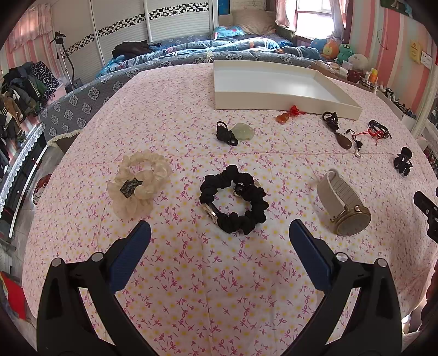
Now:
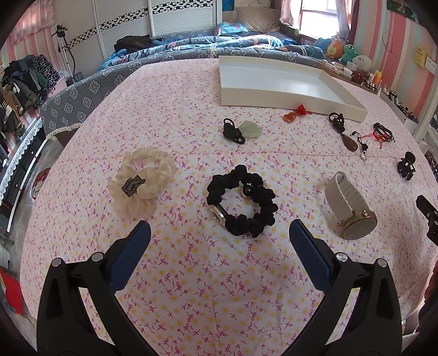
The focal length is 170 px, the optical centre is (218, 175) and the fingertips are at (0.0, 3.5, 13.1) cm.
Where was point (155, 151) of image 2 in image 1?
[152, 154]
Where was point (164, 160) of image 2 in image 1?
[159, 162]
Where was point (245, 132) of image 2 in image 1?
[238, 134]
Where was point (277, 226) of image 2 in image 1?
[268, 223]
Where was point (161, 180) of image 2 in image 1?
[156, 181]
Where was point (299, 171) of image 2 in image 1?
[291, 170]
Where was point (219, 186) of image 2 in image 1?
[211, 186]
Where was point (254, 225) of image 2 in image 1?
[245, 223]
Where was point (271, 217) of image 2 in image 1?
[262, 214]
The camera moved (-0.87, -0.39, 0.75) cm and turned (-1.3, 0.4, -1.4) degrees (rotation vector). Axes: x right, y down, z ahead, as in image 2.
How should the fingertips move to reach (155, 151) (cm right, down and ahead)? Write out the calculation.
Same point in image 1: (152, 154)
Lens distortion: small
Corrected for the turn = (152, 154) rotated by (1.3, -0.4, 1.4) degrees = (151, 148)
Shift in x = 151 − 155 = -4 px, too small to triangulate
Estimated depth ≈ 18.6 cm
Right of the camera ≈ -7.3 cm
Down from the camera ≈ -2.7 cm
Offset = (right, down, depth) − fingertips = (-7.3, -2.7, 18.6) − (0.0, 3.5, 13.1) = (-7.3, -6.2, 5.5) cm
Would closing now pinch that exact spot? no
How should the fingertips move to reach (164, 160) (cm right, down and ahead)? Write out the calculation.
Same point in image 1: (159, 162)
Lens distortion: small
Corrected for the turn = (159, 162) rotated by (1.3, -0.4, 1.4) degrees = (158, 157)
Shift in x = 158 − 164 = -6 px, too small to triangulate
Estimated depth ≈ 16.1 cm
Right of the camera ≈ -5.4 cm
Down from the camera ≈ -1.4 cm
Offset = (right, down, depth) − fingertips = (-5.4, -1.4, 16.1) − (0.0, 3.5, 13.1) = (-5.4, -4.9, 3.0) cm
Would closing now pinch that exact spot? no
